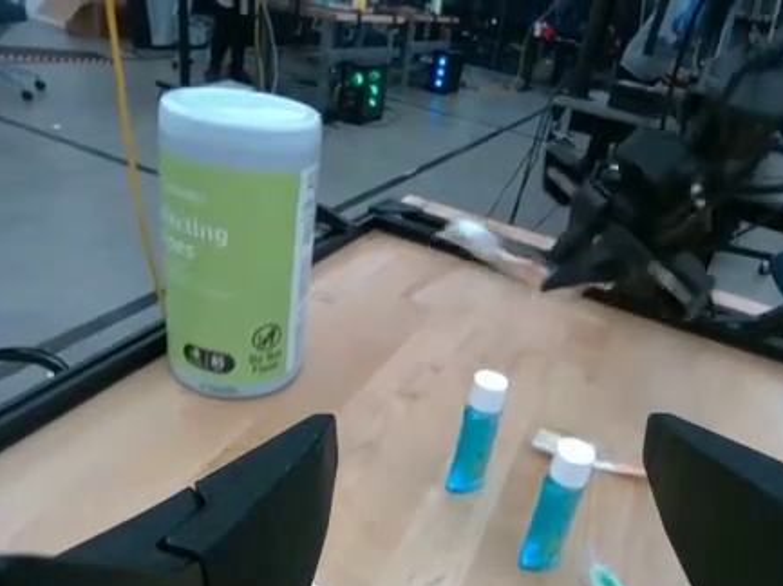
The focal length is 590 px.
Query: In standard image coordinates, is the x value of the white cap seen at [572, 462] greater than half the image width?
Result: yes
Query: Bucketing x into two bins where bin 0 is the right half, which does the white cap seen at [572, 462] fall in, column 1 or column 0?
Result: column 0
